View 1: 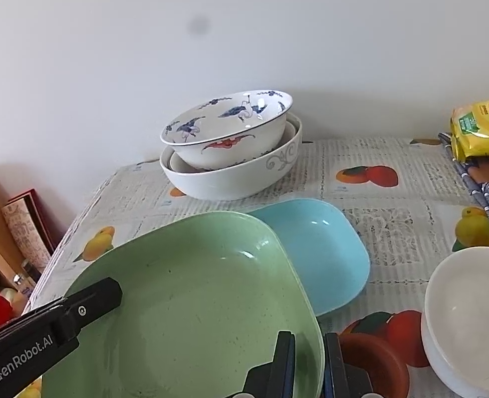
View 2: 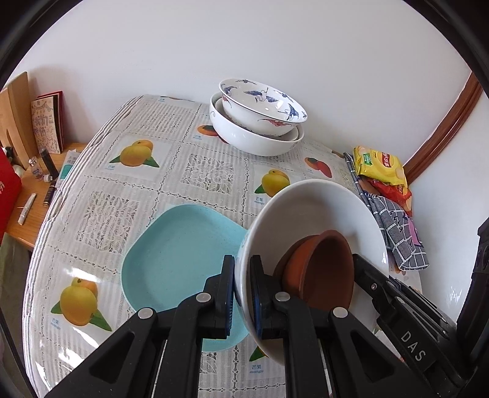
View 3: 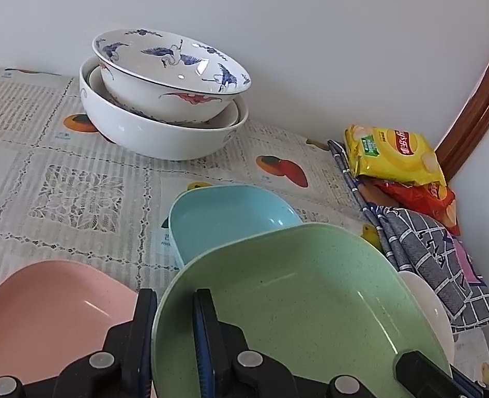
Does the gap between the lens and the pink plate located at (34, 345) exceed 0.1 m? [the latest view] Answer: yes
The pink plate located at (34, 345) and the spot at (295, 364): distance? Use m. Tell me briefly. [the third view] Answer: Close to 0.156 m.
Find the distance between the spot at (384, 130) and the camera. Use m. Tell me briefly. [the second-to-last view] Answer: About 0.440 m.
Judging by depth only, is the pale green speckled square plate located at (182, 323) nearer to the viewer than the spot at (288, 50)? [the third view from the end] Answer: yes
